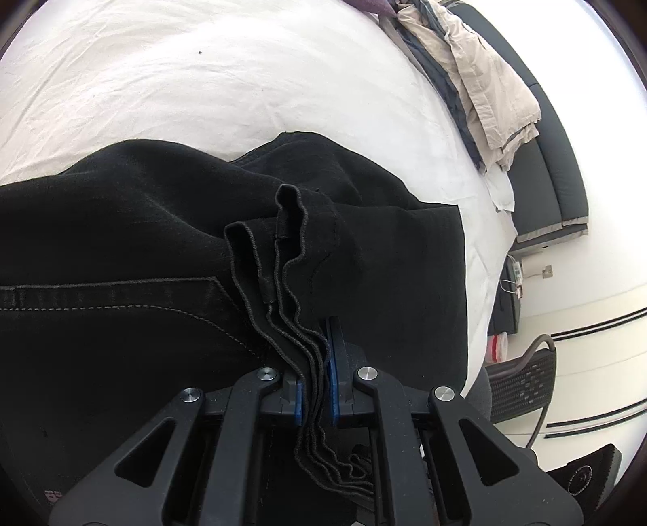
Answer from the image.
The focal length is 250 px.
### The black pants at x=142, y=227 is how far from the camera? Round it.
0.09 meters

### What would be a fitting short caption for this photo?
Gripper handling dark clothing on a bed

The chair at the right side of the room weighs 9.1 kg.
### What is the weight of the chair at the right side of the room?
The chair weighs 9.1 kg.

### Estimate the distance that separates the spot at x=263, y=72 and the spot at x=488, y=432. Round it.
0.27 meters

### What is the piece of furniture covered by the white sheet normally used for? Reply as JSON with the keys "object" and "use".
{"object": "bed", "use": "sleeping or resting"}

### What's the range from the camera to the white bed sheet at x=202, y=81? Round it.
0.13 meters

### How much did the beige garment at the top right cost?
The photo doesn't show what the beige garment cost, so I can't tell.

